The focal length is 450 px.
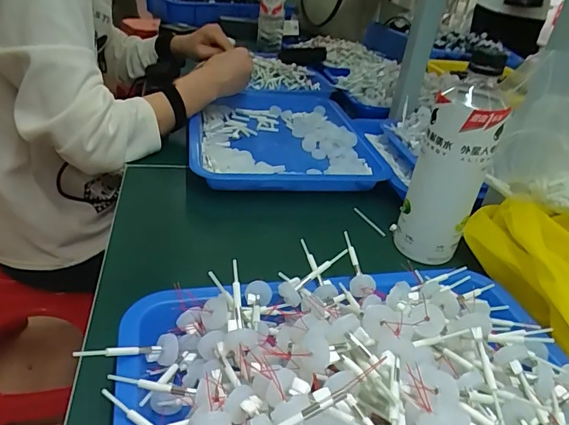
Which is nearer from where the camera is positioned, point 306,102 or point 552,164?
point 552,164

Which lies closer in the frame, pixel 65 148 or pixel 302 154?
pixel 65 148

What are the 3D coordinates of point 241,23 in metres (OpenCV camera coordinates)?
(-0.122, -0.544, 1.299)

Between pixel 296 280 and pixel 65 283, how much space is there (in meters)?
0.604

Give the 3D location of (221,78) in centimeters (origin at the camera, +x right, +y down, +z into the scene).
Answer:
(-9.8, -20.9, 70.7)

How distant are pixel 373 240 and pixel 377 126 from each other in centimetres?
30.2

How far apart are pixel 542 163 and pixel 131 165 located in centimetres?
48.3

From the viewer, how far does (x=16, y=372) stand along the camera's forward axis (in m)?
1.158

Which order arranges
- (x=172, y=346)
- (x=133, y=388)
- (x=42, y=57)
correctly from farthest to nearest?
1. (x=42, y=57)
2. (x=172, y=346)
3. (x=133, y=388)

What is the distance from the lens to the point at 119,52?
2.861ft

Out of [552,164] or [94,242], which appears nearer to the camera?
[552,164]

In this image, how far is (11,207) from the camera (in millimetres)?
691

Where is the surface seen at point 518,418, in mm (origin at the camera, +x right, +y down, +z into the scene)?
(140, 123, 271)

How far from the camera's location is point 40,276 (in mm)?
791

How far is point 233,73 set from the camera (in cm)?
71.4

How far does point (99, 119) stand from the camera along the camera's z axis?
0.554 metres

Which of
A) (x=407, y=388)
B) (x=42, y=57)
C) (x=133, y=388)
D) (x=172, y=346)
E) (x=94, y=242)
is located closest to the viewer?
(x=407, y=388)

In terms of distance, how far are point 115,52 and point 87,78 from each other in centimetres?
36.7

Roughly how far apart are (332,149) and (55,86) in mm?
386

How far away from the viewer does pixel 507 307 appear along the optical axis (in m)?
0.372

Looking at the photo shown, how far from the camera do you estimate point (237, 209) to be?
54.4 cm

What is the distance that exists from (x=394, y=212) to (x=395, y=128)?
0.722 ft

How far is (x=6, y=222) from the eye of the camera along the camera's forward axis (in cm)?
71.9
